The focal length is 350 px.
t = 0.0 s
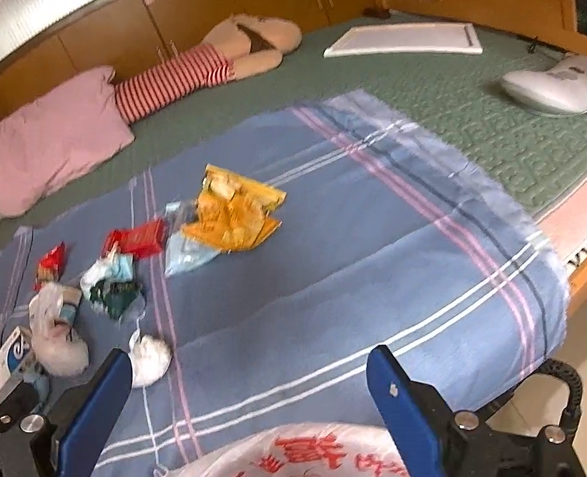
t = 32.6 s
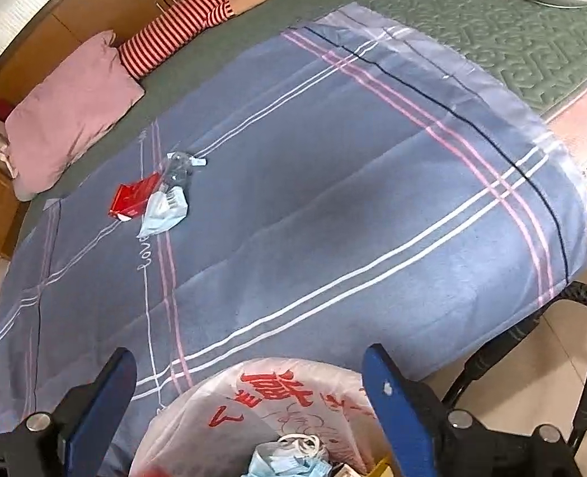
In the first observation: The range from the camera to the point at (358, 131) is 22 inches.
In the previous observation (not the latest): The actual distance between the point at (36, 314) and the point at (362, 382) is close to 15 inches.
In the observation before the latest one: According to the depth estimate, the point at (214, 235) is 16 inches from the camera.
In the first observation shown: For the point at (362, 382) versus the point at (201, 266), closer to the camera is the point at (362, 382).
